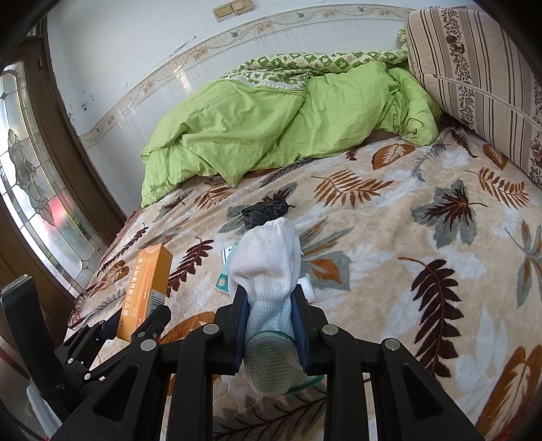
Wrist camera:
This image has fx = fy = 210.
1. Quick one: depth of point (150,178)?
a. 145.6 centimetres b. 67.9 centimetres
b. 67.9 centimetres
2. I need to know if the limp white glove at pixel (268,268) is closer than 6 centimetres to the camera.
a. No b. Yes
a. No
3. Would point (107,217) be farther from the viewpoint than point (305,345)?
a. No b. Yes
b. Yes
